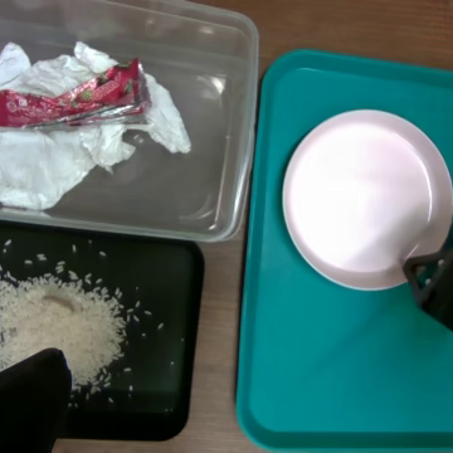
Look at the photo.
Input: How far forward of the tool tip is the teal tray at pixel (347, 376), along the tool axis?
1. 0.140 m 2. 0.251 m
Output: 2.
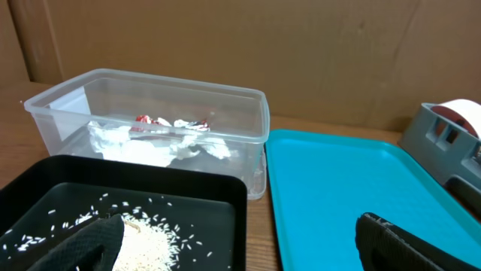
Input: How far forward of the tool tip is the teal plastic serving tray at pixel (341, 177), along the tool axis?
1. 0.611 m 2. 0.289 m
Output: 2.
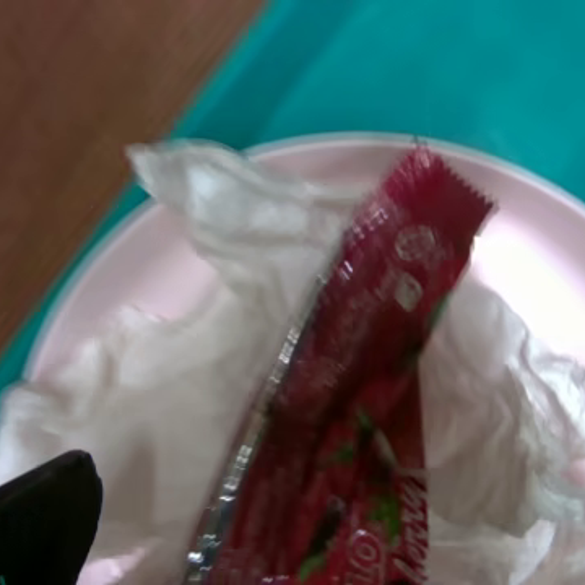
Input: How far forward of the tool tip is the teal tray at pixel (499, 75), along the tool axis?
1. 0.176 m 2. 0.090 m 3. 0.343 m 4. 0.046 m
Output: 2.
